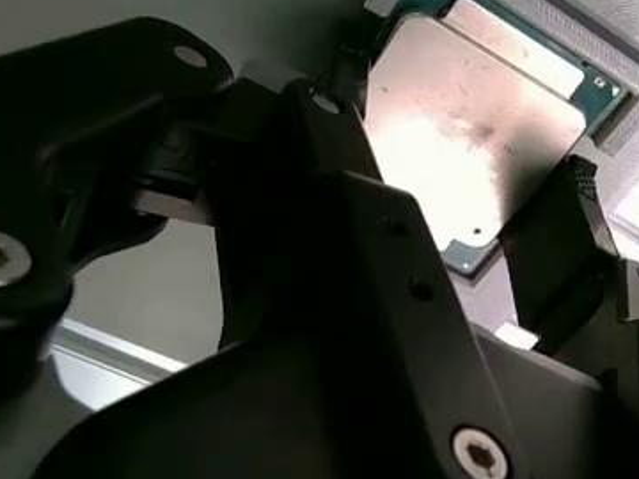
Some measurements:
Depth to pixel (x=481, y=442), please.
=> about 2.7in
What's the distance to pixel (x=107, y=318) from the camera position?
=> about 7.7in
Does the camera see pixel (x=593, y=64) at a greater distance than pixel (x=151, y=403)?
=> yes
